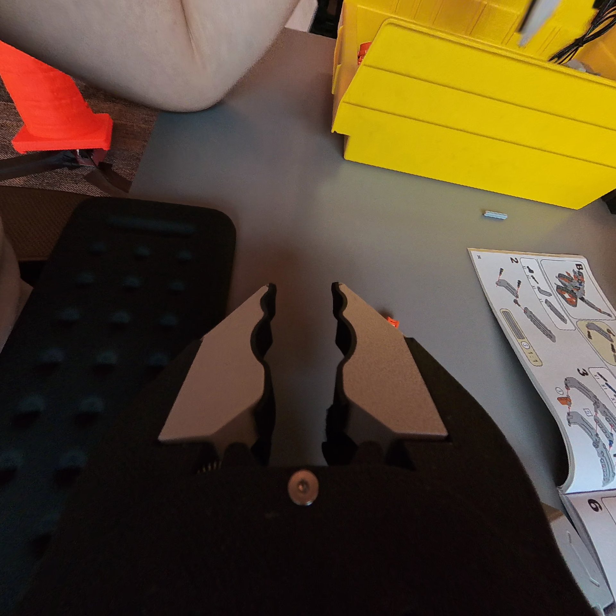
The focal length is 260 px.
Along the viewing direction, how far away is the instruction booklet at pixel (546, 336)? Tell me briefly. The instruction booklet at pixel (546, 336) appears at a camera distance of 0.195m.
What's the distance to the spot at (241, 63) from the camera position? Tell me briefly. The depth of the spot at (241, 63) is 0.211m.
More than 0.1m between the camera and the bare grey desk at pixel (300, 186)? yep
